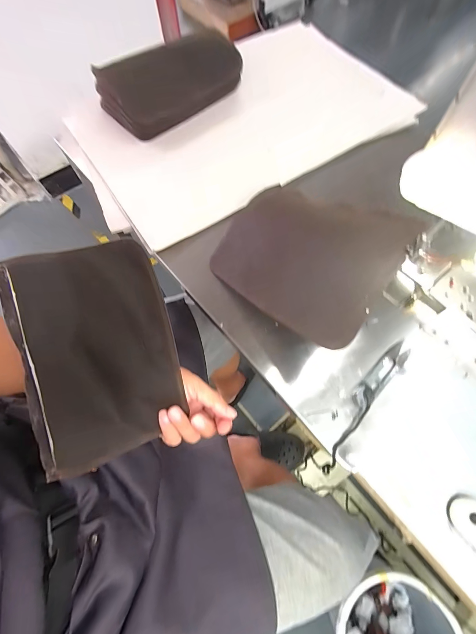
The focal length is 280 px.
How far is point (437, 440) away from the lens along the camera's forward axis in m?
0.340

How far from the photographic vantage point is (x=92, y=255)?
0.295 metres

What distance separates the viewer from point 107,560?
1.017 ft

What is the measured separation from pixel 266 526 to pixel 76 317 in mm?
395

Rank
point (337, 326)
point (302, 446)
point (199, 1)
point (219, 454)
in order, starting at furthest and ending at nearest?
point (199, 1) > point (302, 446) > point (219, 454) > point (337, 326)

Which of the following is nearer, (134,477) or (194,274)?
(134,477)

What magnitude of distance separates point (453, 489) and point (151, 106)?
65.8 centimetres

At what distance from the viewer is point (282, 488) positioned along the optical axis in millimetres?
518

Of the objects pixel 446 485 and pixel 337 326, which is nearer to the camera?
pixel 337 326

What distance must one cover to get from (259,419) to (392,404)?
0.667 metres

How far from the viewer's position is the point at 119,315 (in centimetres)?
30.7

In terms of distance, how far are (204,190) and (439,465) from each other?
557mm

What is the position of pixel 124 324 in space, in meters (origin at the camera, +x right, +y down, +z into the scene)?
(-0.124, 0.008, 0.307)

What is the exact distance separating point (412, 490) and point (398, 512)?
2.9 cm

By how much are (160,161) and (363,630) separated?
3.830 ft

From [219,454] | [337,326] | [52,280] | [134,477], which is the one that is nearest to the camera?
[337,326]

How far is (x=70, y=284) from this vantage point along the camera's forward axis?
0.302 metres

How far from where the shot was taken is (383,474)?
0.326 metres

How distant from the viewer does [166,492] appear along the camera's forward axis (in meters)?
0.410

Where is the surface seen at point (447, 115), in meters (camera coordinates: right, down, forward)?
(0.110, -0.106, 0.147)

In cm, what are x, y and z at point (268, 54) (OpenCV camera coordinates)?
(6.1, -51.6, 55.2)

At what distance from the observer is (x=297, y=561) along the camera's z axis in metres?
0.384

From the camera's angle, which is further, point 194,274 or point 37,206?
point 37,206
